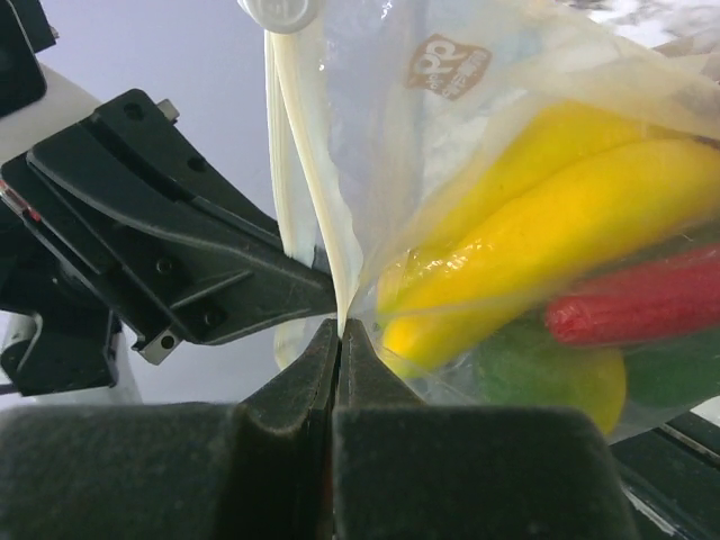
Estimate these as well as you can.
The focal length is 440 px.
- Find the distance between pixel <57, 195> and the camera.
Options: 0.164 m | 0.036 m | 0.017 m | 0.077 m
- 0.164 m
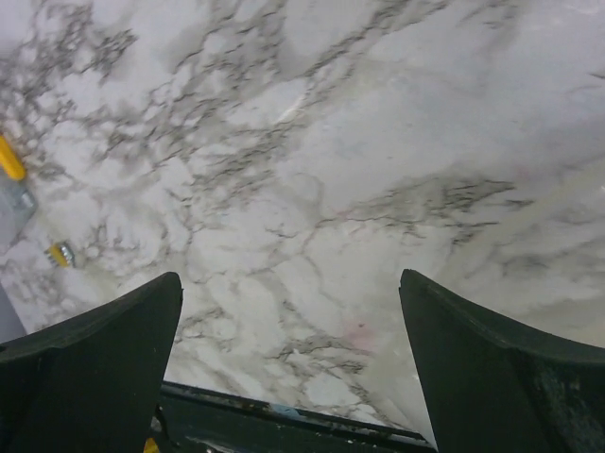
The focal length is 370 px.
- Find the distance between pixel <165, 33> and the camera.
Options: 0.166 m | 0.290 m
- 0.290 m
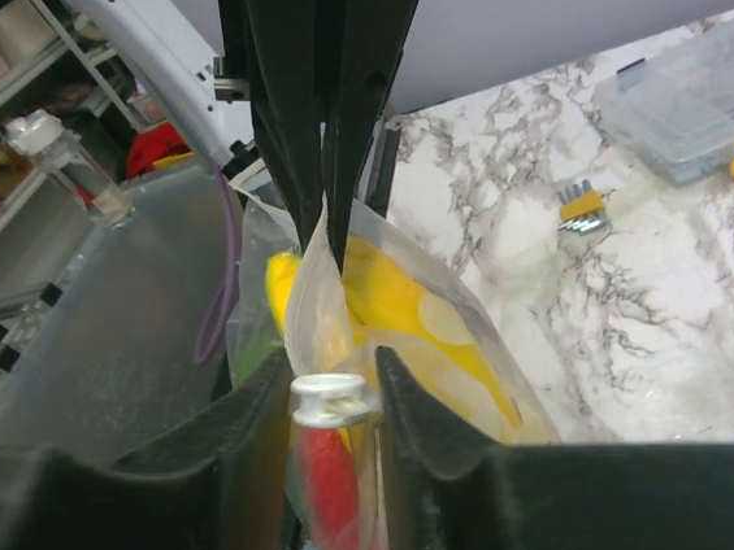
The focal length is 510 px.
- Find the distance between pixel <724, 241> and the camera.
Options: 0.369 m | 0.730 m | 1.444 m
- 0.369 m
